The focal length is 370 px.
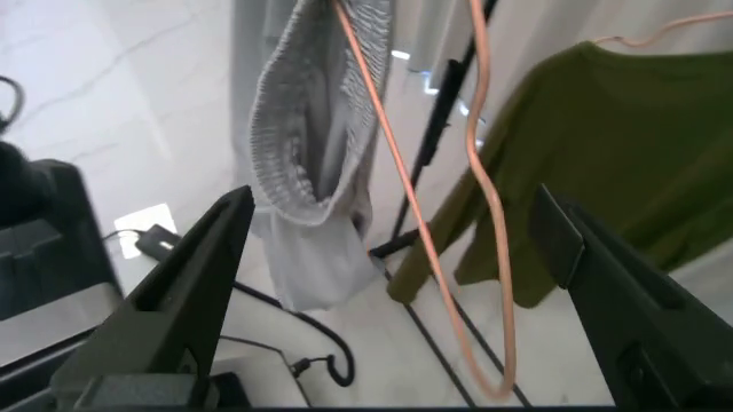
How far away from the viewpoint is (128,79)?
61.74 inches

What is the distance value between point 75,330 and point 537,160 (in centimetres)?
59.1

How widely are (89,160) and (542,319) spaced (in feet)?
5.481

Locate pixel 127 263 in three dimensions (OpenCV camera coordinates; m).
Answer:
(-0.734, 0.183, 1.141)

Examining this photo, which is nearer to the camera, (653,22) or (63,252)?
(63,252)

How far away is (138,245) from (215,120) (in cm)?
61.6

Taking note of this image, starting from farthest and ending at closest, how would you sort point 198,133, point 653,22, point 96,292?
point 198,133, point 653,22, point 96,292

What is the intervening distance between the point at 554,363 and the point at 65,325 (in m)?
1.233

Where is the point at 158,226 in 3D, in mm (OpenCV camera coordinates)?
(-659, 67, 1184)

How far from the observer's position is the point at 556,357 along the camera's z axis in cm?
114.3

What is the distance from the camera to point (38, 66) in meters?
1.533

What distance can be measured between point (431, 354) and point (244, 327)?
56.8 centimetres

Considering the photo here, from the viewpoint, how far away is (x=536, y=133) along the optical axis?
18.96 inches

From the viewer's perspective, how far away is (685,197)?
506mm

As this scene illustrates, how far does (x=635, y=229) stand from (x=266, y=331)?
37.23 inches

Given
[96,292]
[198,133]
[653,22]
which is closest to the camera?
[96,292]

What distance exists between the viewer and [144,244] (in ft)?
3.749

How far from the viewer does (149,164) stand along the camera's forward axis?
4.443 ft

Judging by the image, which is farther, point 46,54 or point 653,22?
point 46,54

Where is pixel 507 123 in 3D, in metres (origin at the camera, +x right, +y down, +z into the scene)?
(0.187, -0.106, 0.476)

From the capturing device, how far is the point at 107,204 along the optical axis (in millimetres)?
1239

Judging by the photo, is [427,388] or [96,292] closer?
[96,292]

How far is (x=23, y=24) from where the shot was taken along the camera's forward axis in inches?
65.41
